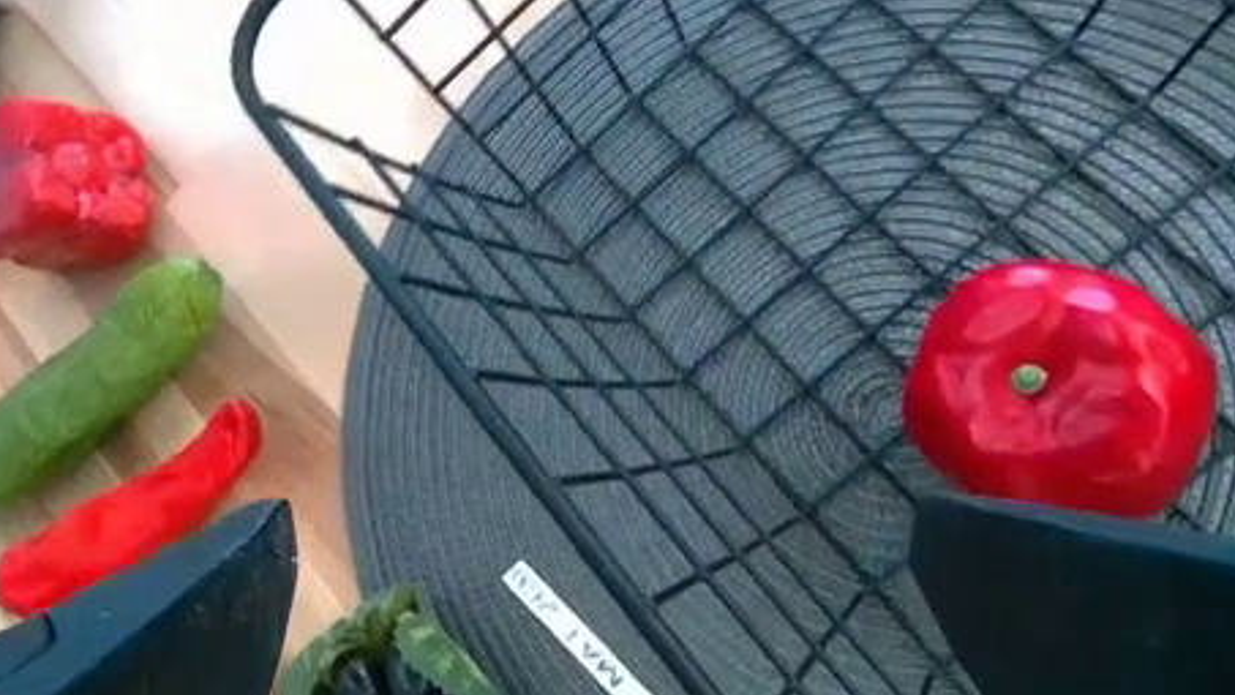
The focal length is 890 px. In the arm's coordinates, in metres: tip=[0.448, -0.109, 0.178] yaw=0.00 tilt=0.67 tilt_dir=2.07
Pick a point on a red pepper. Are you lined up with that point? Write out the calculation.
Red pepper: pixel (1064, 380)
Spot straight below the gripper: (772, 557)
Gap right in the picture ≈ 0.074 m
Gap up in the picture ≈ 0.038 m
Picture right, in the arm's axes = (cos(yaw), sin(yaw)) = (cos(0.00), sin(0.00)) = (1.000, 0.000)
Picture up, in the arm's axes = (-sin(yaw), cos(yaw)) = (0.000, 1.000)
Move = gap right × picture right + gap up × picture up = 0.074 × (1.000, 0.000) + 0.038 × (0.000, 1.000) = (0.074, 0.038) m
Target = tip + move = (0.448, -0.109) + (0.074, 0.038) = (0.522, -0.071) m
Distance to move = √(0.074² + 0.038²) = 0.083 m
Lined up (within 0.02 m)? 0.083 ≥ 0.02, so no
